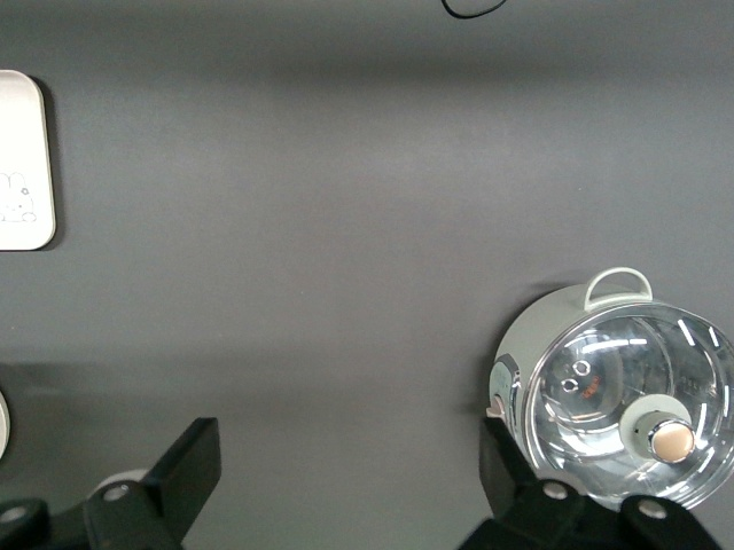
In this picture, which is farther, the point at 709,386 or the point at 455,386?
the point at 455,386

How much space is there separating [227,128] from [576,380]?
51.1cm

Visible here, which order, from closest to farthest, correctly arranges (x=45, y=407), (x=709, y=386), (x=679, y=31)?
(x=709, y=386), (x=679, y=31), (x=45, y=407)

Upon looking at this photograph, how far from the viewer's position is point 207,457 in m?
0.14

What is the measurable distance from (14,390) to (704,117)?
3.193 feet

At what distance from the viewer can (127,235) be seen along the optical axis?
0.57 metres

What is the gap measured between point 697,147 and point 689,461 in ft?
1.24

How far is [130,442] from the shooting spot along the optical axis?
1.998ft

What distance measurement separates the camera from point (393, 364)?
0.59 meters

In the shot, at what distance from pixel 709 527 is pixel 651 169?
0.51 m

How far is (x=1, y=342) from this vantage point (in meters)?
0.59

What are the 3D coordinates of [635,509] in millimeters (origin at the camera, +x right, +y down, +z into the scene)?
(59, 52, 97)

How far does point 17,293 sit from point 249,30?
45.9 centimetres

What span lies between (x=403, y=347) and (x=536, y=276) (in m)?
0.20

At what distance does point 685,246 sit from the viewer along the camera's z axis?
0.57m

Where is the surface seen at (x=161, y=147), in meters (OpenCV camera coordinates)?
(-0.265, -0.164, 0.559)

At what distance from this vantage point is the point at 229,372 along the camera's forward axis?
59.6 cm

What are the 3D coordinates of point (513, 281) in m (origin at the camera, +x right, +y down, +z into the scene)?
(0.186, 0.006, 0.577)

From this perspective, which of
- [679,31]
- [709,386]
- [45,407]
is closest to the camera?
[709,386]

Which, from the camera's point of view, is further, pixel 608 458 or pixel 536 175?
pixel 536 175

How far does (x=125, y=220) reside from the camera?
57.1 cm

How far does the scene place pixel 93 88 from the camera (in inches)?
21.68
